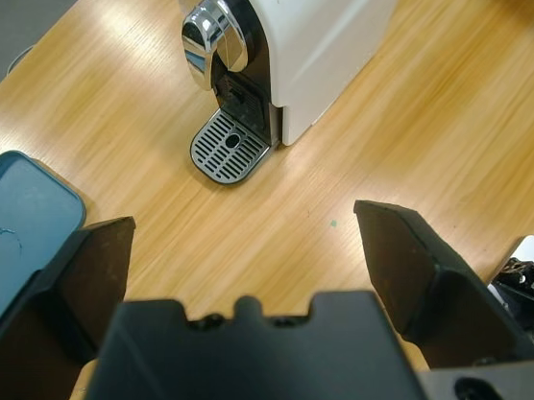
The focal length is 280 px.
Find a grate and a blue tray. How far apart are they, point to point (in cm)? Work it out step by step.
Grate: pixel (226, 151), depth ≈ 34.8 cm
Blue tray: pixel (19, 214), depth ≈ 39.2 cm
Difference in the image plane ≈ 29.8 cm
Depth difference = 39.2 - 34.8 = 4.4 cm
Total distance = √(difference in the image plane² + depth difference²) = √(29.8² + 4.4²) = 30.1 cm
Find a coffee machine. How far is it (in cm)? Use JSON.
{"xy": [277, 53], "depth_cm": 19.4}
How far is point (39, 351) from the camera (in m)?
0.072
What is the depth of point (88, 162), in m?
0.394
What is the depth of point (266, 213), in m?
0.356
